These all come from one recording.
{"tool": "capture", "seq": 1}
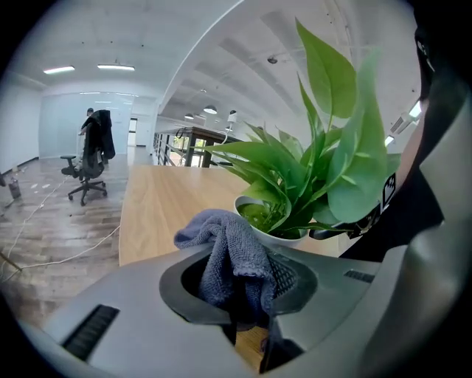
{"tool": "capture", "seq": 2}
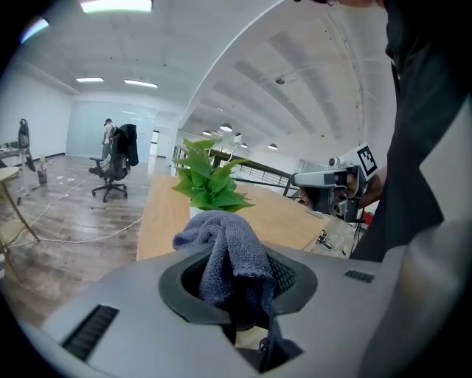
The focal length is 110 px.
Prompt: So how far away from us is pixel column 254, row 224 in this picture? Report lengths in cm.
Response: 45.6 cm

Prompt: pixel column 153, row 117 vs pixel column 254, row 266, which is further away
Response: pixel column 153, row 117

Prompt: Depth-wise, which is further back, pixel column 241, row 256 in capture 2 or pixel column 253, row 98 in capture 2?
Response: pixel column 253, row 98 in capture 2

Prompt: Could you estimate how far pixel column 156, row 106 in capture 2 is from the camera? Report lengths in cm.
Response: 338.2 cm

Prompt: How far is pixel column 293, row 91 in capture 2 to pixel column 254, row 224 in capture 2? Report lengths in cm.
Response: 429.1 cm

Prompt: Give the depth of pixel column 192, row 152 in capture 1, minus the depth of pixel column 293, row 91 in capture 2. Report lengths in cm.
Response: -184.5 cm

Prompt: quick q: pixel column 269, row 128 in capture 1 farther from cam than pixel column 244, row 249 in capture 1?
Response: yes

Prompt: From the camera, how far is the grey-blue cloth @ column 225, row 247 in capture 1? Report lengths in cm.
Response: 7.7 cm

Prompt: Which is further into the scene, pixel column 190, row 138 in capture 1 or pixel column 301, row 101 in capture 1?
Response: pixel column 301, row 101 in capture 1

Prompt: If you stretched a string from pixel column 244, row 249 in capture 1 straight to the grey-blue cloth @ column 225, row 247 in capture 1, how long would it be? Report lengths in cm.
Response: 1.4 cm

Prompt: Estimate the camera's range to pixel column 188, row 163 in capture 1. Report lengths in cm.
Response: 79.4 cm

